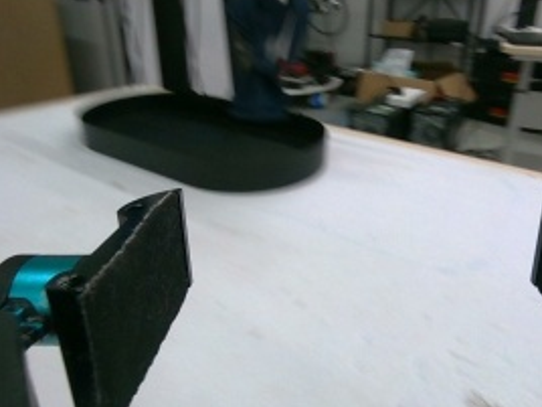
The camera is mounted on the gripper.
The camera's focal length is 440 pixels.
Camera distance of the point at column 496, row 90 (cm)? 261.4 centimetres.
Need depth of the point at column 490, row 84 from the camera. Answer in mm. 2625 millimetres.
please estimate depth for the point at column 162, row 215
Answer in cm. 9.1 centimetres.
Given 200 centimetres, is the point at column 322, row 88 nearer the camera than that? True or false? False.
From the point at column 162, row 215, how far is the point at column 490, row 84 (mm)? 2994 millimetres.
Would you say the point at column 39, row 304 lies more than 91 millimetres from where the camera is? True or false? False.
